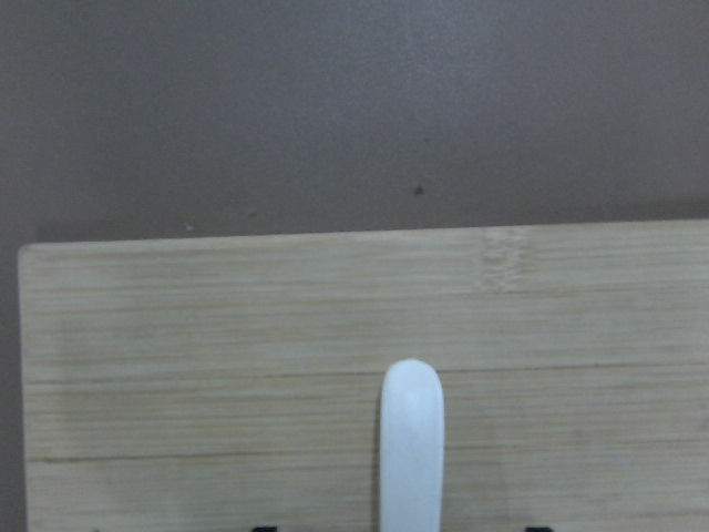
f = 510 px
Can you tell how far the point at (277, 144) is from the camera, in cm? 16.9 centimeters
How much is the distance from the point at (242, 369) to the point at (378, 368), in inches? 1.6 inches
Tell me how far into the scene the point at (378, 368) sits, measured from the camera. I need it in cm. 15.2 centimeters
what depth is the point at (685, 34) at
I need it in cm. 16.8 centimeters
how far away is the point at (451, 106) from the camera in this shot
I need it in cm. 16.9 centimeters
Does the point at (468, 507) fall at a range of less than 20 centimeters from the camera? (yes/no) Yes
